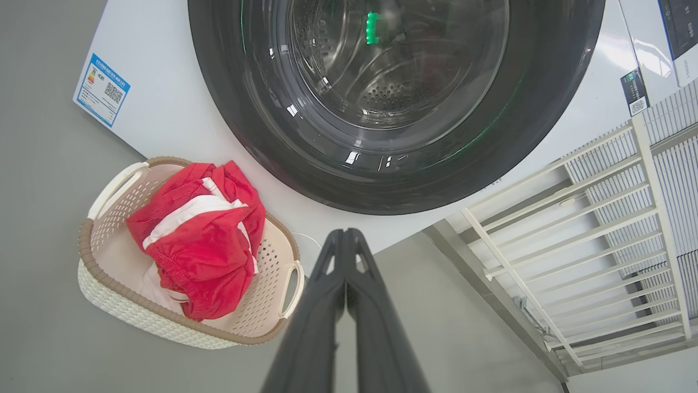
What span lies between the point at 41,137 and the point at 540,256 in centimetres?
209.1

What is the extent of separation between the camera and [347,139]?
1.485ft

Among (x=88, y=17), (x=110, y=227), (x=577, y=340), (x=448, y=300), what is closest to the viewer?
(x=110, y=227)

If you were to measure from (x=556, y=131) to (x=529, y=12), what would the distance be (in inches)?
7.00

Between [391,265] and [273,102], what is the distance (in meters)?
0.818

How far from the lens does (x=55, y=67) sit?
46.2cm

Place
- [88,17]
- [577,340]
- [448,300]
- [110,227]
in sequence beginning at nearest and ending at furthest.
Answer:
[110,227] < [88,17] < [448,300] < [577,340]

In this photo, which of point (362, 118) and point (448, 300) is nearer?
point (362, 118)

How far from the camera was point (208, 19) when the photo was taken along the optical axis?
328 mm

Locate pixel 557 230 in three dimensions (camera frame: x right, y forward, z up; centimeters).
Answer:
(119.9, 158.3, -19.5)

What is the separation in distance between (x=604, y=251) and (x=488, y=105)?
1.704m

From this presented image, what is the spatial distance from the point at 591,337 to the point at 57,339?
2.496 m

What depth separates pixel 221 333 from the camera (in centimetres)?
34.1

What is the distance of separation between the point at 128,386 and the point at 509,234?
1.829m

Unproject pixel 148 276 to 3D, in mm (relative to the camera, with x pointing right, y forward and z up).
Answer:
(-290, 394, -116)

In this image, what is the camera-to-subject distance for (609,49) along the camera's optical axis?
1.092ft

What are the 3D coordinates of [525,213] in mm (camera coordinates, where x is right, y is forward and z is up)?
(1010, 1582, -96)

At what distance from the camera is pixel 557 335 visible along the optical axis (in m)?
1.721

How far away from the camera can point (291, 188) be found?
0.505 metres

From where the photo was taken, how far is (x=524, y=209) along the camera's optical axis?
1.569 m

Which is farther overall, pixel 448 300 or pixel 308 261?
pixel 448 300

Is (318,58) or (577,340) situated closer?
(318,58)

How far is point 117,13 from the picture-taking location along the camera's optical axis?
1.182 ft
